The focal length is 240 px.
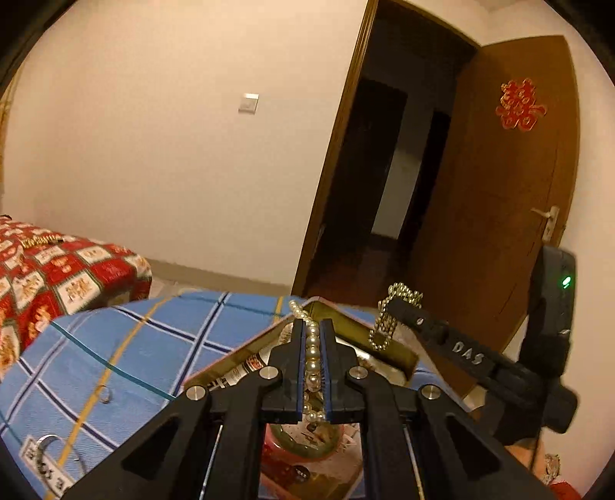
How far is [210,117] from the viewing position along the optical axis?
94.6 cm

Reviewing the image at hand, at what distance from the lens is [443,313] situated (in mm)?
1182

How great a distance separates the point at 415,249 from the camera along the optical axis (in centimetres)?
160.8

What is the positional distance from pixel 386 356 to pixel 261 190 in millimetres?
1078

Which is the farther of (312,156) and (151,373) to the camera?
(312,156)

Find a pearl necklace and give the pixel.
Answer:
(312, 357)

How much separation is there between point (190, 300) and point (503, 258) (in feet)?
3.839

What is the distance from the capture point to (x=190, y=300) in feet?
0.957

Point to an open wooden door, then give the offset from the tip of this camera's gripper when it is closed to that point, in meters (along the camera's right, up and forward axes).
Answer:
[500,185], offset (0.945, 0.430, 0.711)

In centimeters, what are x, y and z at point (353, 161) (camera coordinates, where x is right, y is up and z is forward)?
(51.8, 124.0, 262.1)

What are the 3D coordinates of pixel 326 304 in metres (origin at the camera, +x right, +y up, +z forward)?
(0.020, -0.049, 0.290)

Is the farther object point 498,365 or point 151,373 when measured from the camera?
point 151,373

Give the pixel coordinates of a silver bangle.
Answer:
(49, 453)

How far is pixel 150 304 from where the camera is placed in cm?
26.0

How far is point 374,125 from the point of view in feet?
7.977

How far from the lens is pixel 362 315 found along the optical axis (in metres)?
0.361

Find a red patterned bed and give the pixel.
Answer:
(46,276)

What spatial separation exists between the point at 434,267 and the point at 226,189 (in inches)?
51.26

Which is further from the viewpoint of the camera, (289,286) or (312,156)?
(289,286)

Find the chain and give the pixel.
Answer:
(383,326)

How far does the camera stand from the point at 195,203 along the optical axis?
1136 mm

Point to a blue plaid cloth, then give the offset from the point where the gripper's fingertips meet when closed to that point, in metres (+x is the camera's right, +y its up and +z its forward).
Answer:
(147, 346), offset (-0.179, -0.054, 0.074)

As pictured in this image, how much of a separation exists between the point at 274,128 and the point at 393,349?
112.5 cm
